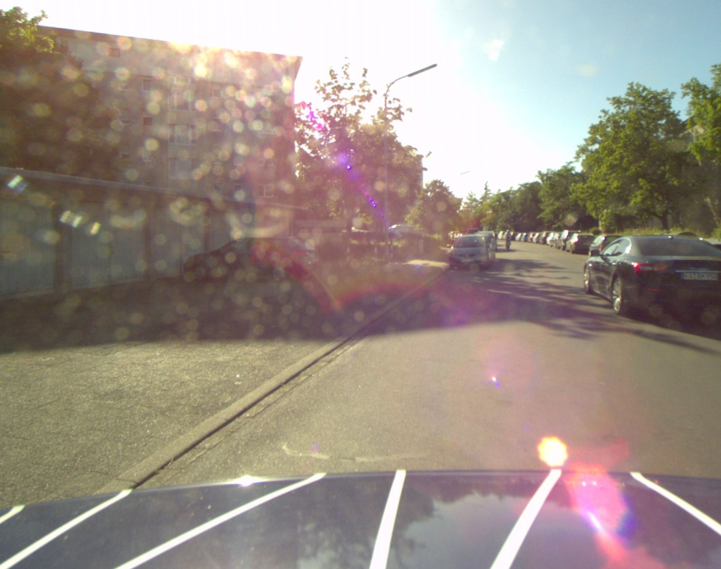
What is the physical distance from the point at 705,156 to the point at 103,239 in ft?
156

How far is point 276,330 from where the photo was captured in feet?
26.6

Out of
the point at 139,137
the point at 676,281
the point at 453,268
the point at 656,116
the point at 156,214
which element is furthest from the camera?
the point at 656,116

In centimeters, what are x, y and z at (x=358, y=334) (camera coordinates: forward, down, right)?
(790, 83, 1)

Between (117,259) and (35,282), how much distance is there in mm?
2304

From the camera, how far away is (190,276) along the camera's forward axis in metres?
14.7

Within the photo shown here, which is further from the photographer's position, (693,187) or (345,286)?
(693,187)

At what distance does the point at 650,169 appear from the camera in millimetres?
39772

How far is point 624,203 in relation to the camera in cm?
4183

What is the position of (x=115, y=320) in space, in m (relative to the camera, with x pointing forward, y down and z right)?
(9.22, 0.64, -4.56)

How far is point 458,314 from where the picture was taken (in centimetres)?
941

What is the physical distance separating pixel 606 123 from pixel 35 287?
49250 mm

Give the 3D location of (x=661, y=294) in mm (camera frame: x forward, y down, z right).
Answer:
(5867, 137, 4090)

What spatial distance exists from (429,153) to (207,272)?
17.9m

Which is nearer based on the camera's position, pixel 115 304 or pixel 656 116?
pixel 115 304

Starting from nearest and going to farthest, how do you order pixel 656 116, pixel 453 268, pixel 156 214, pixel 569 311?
pixel 569 311 < pixel 156 214 < pixel 453 268 < pixel 656 116

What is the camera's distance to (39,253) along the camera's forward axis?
11.3 m

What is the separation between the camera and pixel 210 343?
7.20 m

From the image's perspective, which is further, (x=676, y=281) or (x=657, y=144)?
(x=657, y=144)

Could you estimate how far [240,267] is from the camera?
46.4 feet

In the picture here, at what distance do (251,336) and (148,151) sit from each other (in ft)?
113

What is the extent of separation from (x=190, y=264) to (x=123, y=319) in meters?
5.56

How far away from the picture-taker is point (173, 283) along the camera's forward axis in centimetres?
1490
